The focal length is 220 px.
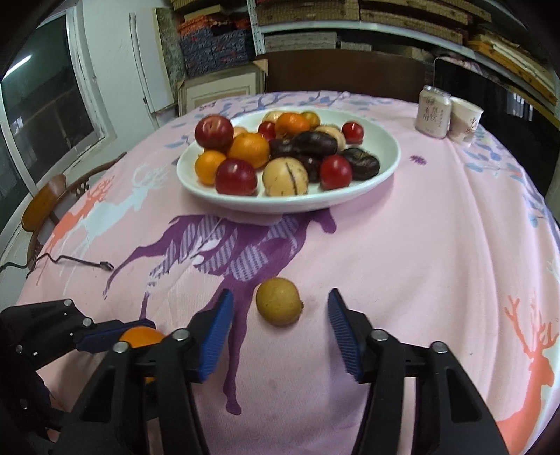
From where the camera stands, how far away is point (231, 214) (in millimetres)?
198

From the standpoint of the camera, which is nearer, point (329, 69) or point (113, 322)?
point (113, 322)

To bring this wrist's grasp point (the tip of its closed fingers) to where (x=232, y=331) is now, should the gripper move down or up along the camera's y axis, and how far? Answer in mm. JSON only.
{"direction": "down", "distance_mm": 23}

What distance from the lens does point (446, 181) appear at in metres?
0.200

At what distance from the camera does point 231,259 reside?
6.54 inches

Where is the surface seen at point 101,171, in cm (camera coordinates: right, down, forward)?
(-82.7, -31.2, 69.6)

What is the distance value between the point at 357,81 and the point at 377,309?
3.640 ft

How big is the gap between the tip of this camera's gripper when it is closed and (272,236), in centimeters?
5.9

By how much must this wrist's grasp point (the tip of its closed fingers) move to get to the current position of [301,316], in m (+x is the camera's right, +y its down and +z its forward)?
(0.011, 0.012, 0.001)

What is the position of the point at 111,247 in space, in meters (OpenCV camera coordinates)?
(-0.197, 0.009, 0.193)

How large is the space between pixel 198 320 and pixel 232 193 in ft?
0.387

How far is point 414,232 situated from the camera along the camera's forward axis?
0.160m

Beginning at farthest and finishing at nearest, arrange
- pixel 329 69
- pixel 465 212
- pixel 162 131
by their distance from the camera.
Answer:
1. pixel 329 69
2. pixel 162 131
3. pixel 465 212

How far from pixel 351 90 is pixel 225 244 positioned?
1.076 metres

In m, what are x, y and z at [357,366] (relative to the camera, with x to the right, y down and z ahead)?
(0.028, 0.048, 0.067)

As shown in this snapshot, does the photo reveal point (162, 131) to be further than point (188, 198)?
Yes

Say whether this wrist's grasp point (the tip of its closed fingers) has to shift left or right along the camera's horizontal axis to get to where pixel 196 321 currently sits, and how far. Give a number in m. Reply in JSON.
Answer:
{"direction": "left", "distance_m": 0.040}

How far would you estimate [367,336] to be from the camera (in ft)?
0.251

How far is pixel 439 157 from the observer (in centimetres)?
24.0

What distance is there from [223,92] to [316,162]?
1216mm

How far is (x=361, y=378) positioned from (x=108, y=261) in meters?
0.250

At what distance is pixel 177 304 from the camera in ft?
0.473

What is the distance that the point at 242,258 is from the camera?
0.164m

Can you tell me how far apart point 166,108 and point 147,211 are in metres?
1.382

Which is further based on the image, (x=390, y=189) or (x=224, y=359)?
(x=390, y=189)

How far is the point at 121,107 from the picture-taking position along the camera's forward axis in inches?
32.58

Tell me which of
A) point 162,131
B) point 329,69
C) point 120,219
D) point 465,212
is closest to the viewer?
point 465,212
